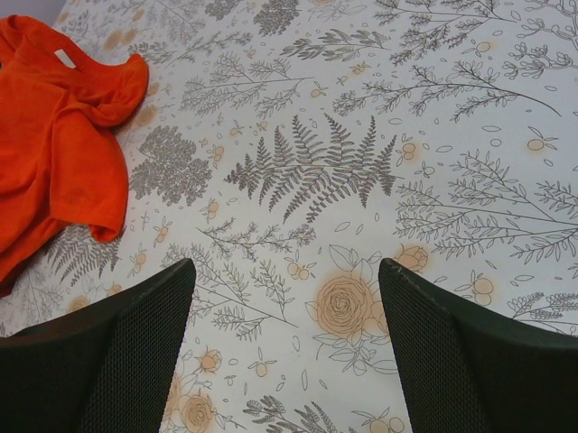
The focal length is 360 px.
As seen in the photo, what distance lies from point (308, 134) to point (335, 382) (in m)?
0.195

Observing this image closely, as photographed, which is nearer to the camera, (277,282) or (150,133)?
(277,282)

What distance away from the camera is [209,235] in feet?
1.049

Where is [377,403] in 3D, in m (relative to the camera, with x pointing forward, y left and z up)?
(0.216, -0.054, -0.113)

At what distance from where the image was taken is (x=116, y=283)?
0.354m

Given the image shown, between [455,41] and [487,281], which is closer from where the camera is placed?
[487,281]

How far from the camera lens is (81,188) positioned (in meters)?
0.386

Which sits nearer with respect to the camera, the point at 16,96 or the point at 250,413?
the point at 250,413

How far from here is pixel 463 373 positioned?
0.077 m

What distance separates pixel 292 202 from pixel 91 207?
233 mm

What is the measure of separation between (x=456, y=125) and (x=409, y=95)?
4.7 centimetres

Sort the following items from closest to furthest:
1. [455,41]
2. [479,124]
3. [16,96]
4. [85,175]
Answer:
[479,124]
[455,41]
[85,175]
[16,96]

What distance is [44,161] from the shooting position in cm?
39.8

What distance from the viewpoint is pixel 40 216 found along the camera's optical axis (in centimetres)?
40.5

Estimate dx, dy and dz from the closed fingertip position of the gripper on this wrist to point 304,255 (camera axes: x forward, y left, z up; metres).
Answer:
(0.122, -0.013, -0.008)

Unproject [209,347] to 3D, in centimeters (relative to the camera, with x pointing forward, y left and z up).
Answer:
(28.2, 6.3, -10.2)

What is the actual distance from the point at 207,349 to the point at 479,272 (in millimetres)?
206

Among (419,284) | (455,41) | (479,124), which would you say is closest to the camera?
(419,284)

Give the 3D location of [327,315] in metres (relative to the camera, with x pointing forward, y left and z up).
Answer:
(0.248, -0.027, -0.066)

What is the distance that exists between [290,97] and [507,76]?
0.174m

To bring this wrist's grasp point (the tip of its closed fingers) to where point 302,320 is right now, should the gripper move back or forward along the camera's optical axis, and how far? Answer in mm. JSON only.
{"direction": "forward", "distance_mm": 105}

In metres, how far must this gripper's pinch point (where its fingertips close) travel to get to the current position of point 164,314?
0.054

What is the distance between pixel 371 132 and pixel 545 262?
5.77 inches

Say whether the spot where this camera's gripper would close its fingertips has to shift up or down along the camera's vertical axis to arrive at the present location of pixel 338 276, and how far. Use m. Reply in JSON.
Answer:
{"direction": "down", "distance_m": 0.021}

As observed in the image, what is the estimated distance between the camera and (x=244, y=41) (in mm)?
387

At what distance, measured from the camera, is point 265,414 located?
24.5cm

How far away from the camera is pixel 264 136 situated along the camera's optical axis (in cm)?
32.9
